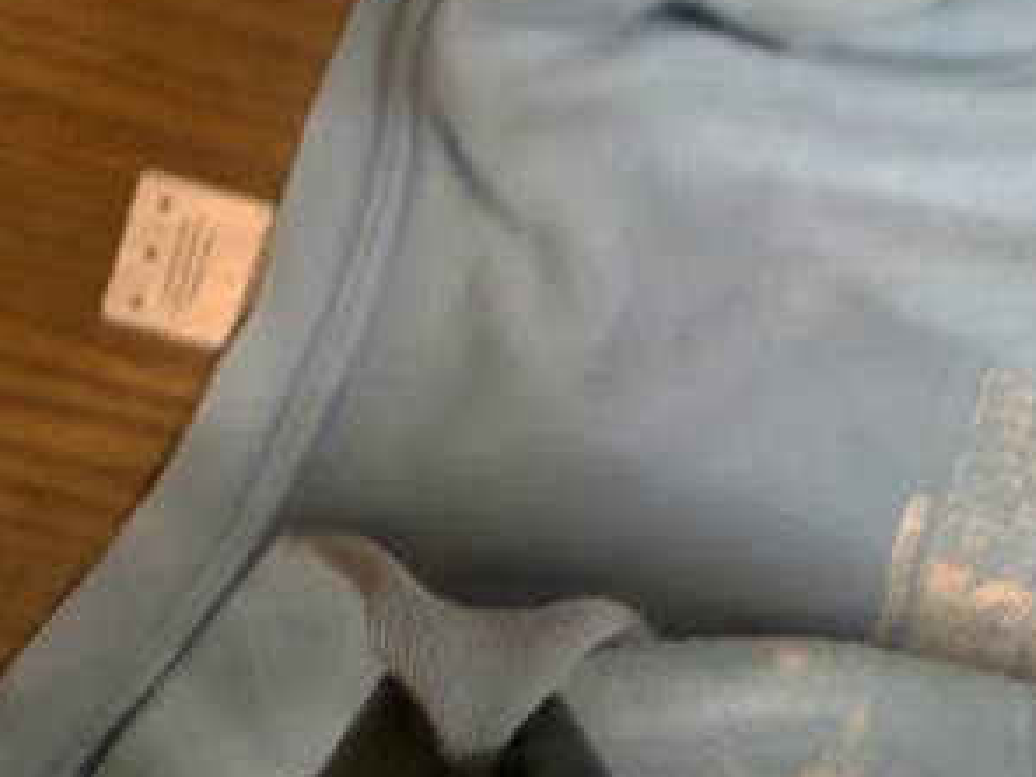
Judging by the image, how wide do you think the small tag is? Use a full sentence.
A gripper closing on the small tag needs an opening of about 2.3 cm.
